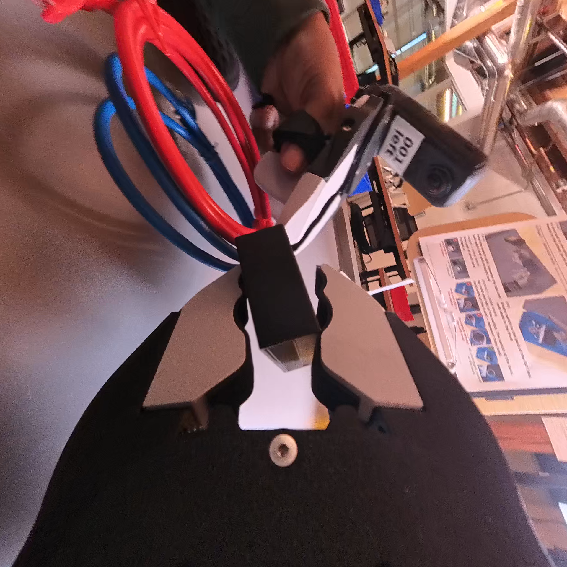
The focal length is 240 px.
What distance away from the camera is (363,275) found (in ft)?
7.022

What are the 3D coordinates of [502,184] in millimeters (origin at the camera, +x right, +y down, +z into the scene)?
(3810, -1726, 4145)

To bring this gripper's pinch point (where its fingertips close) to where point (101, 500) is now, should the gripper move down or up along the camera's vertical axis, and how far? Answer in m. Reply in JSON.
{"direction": "down", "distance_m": 0.048}

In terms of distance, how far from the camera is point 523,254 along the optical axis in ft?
1.399

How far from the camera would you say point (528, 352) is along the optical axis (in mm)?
385

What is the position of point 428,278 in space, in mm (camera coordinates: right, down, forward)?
(266, -9, 437)

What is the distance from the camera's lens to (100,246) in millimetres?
126

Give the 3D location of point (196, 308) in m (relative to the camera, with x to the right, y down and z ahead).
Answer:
(-0.035, 0.010, 0.095)

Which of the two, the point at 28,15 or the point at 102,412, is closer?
the point at 102,412

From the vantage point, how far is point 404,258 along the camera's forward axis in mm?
1739

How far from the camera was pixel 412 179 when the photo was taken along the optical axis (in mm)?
207

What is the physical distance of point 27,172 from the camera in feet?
0.353

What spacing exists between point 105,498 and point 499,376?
52.2 cm

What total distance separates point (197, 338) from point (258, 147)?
16.8 centimetres

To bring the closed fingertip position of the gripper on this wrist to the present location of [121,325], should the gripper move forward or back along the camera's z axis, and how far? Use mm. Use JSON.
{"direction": "back", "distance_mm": 18}

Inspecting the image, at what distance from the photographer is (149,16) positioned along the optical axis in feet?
0.343

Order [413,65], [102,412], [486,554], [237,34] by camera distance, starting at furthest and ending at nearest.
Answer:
[413,65] → [237,34] → [102,412] → [486,554]

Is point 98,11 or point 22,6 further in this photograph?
point 98,11

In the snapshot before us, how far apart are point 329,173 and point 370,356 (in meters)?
0.115

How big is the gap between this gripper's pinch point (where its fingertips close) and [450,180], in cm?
15.1

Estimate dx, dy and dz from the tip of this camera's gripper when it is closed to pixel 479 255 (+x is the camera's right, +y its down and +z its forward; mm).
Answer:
(364, -44, 297)

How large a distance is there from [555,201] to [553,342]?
4705 millimetres

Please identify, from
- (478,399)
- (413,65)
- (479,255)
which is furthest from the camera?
(413,65)

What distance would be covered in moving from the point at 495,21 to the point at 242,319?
5.408m

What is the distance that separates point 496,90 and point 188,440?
523.6 cm

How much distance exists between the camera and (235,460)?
0.157ft

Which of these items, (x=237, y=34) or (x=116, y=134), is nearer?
(x=116, y=134)
